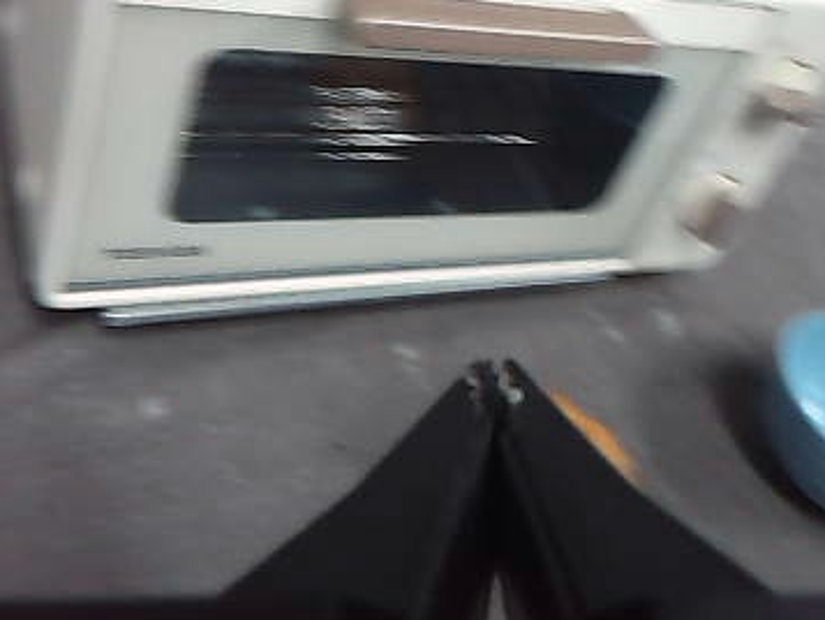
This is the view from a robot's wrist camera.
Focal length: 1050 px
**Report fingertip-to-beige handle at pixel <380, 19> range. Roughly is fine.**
around 258 millimeters

